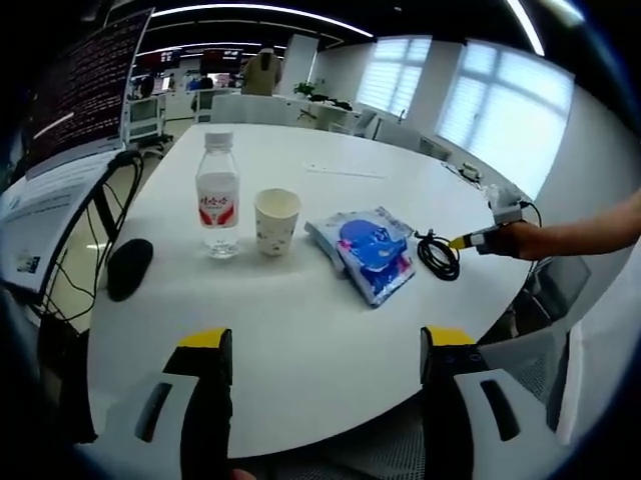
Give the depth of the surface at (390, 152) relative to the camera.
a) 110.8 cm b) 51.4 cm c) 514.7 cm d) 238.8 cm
a) 110.8 cm
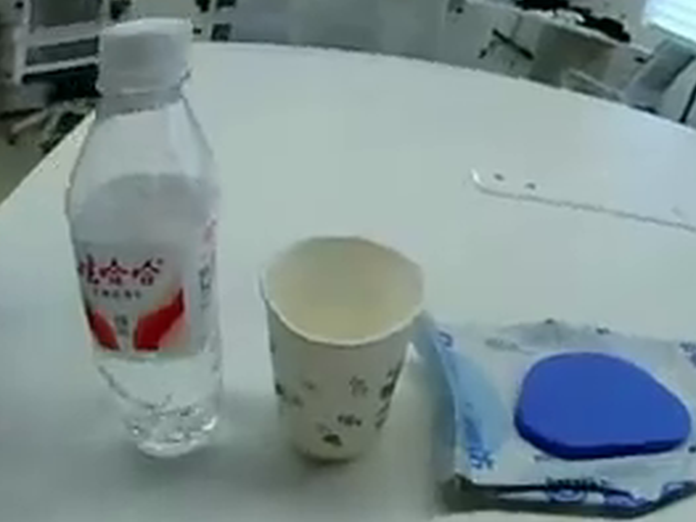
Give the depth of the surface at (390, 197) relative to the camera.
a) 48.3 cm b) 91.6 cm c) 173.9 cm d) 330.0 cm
a) 48.3 cm
